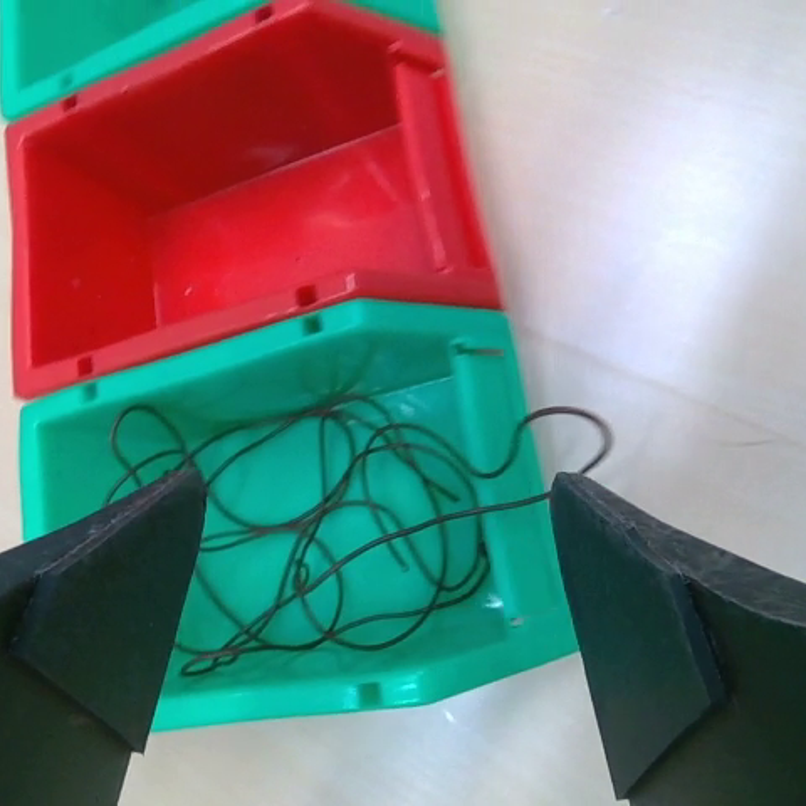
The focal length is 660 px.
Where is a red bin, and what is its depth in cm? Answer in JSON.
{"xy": [264, 175], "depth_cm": 31.4}
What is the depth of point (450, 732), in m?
0.252
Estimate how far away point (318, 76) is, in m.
0.258
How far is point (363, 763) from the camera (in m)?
0.261
